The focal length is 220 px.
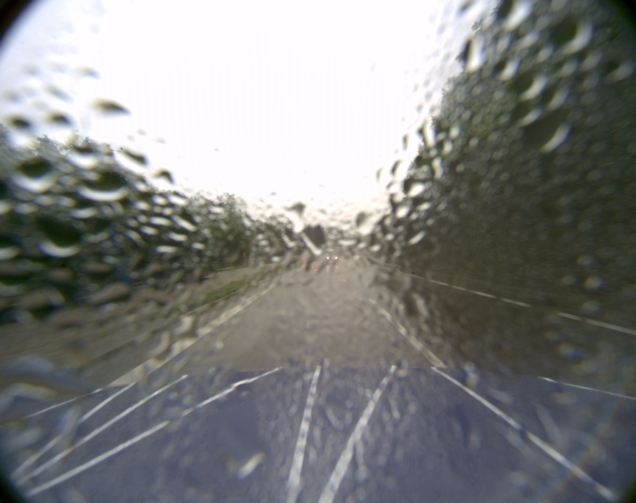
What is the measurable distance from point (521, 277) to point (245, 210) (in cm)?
5341

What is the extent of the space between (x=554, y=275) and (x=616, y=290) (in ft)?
5.05

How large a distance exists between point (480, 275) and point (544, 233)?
3.06 m

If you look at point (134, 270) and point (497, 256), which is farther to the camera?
point (134, 270)

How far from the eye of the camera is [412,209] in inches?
927

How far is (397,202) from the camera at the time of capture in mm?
35215

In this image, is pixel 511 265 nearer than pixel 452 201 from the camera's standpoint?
Yes

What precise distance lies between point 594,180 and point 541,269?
284 centimetres

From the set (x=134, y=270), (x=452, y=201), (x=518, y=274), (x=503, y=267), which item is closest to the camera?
(x=518, y=274)

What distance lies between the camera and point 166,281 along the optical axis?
11284 millimetres

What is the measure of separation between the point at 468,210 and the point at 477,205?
2.53 ft

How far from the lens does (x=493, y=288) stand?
8916 mm

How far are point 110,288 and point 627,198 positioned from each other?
1686cm

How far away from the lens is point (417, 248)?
736 inches

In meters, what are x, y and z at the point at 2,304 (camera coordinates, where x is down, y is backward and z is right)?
(1.50, -6.66, -9.44)

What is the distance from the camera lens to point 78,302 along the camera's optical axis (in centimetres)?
717

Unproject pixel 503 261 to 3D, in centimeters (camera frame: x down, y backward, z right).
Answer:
(30, -905, 746)

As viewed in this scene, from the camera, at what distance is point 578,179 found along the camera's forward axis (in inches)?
274

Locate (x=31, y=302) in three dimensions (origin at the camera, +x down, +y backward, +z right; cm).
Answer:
(135, -622, -802)

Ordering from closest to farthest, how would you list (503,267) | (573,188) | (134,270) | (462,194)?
(573,188) < (503,267) < (134,270) < (462,194)

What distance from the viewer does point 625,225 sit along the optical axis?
18.1ft

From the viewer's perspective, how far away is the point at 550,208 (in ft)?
25.1

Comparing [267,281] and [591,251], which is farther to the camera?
[267,281]
